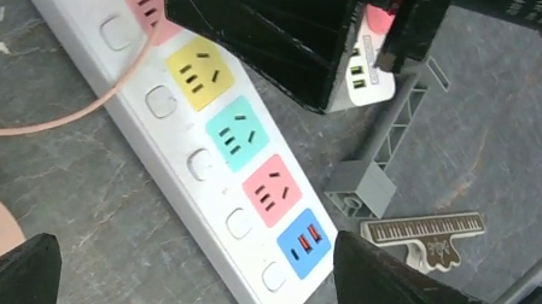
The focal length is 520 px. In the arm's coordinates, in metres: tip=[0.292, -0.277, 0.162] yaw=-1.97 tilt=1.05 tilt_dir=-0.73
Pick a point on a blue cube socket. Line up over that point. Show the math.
Blue cube socket: at (304, 243)
Going straight down, the gripper lands at: (56, 235)
Error right in the picture ≈ 0.148 m
Error up in the picture ≈ -0.007 m
Picture right, in the arm's axes = (cos(yaw), sin(yaw)) = (cos(-1.97), sin(-1.97)) = (-0.389, -0.921)
Picture up, in the arm's axes = (-sin(yaw), cos(yaw)) = (0.921, -0.389)
Move = error right × picture right + error up × picture up = 0.148 × (-0.389, -0.921) + (-0.007) × (0.921, -0.389) = (-0.064, -0.134) m
Goal = tip + move = (0.292, -0.277) + (-0.064, -0.134) = (0.228, -0.411) m
Length of the move = √((-0.064)² + (-0.134)²) = 0.148 m
Lined up before moving (within 0.02 m)? 0.148 ≥ 0.02, so no
